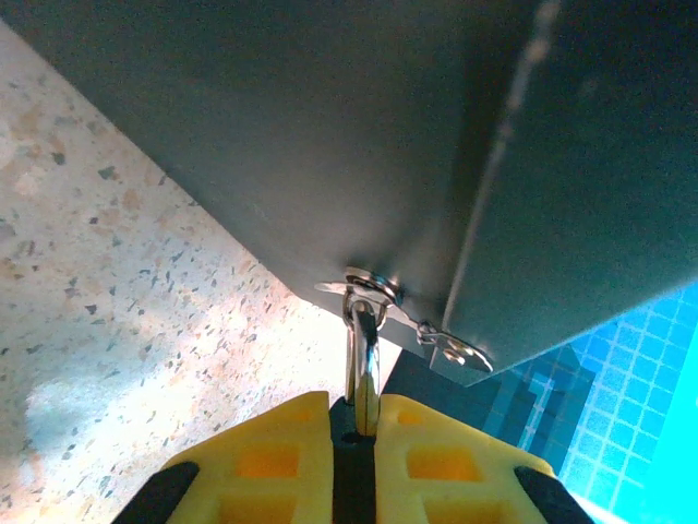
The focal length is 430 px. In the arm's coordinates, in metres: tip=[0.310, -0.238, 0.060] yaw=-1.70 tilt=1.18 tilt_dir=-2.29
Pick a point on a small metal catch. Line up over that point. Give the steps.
Small metal catch: pixel (371, 288)
Where the gripper would land: (176, 322)
Offset right in the picture ≈ 0.017 m
Offset up in the picture ≈ 0.026 m
Picture right, in the arm's axes = (cos(yaw), sin(yaw)) = (cos(-1.70), sin(-1.70)) = (-0.129, -0.992)
Picture up, in the arm's axes = (-sin(yaw), cos(yaw)) = (0.992, -0.129)
Move = offset right × picture right + offset up × picture up = 0.017 × (-0.129, -0.992) + 0.026 × (0.992, -0.129) = (0.024, -0.020) m
Goal = tip + move = (0.310, -0.238) + (0.024, -0.020) = (0.334, -0.258) m
Length of the move = √(0.024² + (-0.020)²) = 0.031 m
Lined up to begin with (within 0.02 m)? 0.031 ≥ 0.02, so no
